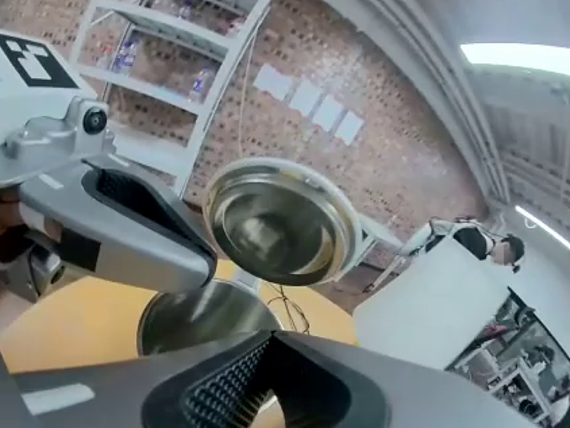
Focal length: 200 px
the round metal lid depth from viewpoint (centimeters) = 15
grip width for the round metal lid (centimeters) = 12
